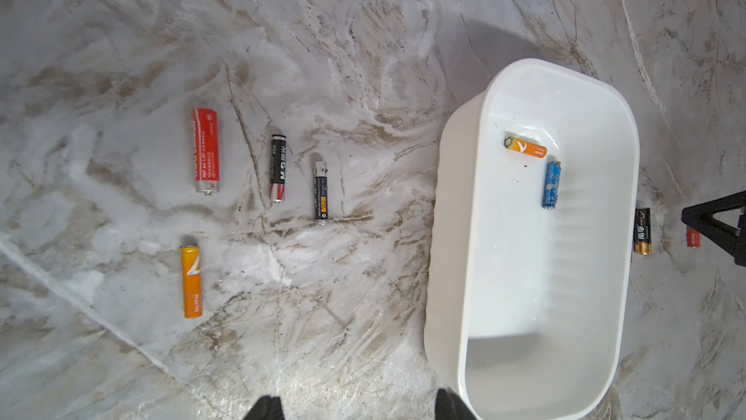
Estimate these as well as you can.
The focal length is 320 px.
Question: Looking at the image, how far left or right of the fingertips is the blue battery?
(A) left 18.0 cm
(B) right 18.0 cm
Answer: B

Question: how far ahead of the gripper tips is the blue battery along its axis
(A) 22.1 cm
(B) 12.9 cm
Answer: A

